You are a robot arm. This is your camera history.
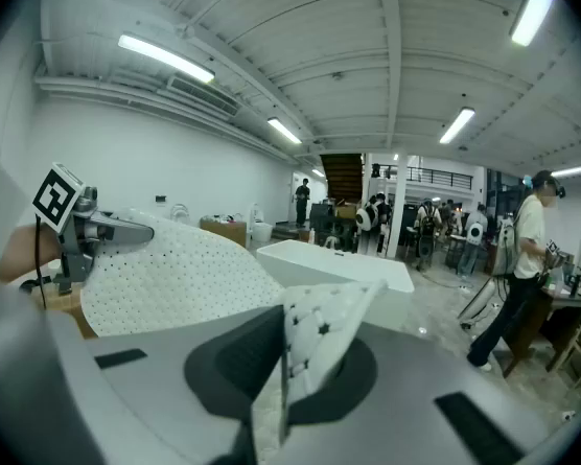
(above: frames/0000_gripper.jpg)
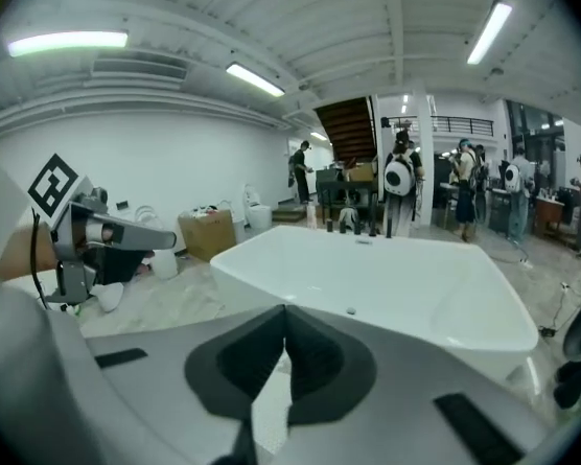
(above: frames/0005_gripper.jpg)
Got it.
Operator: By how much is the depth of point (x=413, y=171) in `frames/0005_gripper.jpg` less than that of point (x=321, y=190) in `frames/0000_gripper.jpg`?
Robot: 5.47 m
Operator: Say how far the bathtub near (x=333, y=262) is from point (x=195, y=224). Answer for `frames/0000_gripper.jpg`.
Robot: 2.80 m
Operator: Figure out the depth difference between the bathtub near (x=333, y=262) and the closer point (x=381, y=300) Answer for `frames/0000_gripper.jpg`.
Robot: 0.74 m
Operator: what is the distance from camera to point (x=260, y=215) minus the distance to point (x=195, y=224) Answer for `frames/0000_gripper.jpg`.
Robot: 1.52 m
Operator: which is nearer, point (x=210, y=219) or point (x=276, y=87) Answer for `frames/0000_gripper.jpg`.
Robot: point (x=276, y=87)
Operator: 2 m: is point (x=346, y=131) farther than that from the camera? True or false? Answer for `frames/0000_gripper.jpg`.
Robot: true
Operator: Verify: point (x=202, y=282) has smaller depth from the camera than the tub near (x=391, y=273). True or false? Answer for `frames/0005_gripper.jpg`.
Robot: false
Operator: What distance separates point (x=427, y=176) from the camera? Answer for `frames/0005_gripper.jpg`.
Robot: 2.27 m
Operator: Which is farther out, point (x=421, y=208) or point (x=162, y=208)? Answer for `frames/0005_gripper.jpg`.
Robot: point (x=421, y=208)
